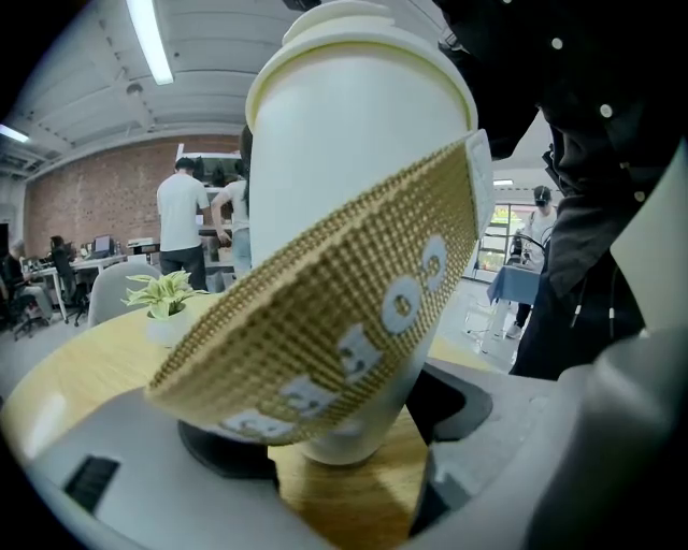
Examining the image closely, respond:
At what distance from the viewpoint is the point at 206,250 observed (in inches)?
62.07

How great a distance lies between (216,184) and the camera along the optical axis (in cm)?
152.8

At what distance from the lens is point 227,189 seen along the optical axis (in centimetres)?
162.0
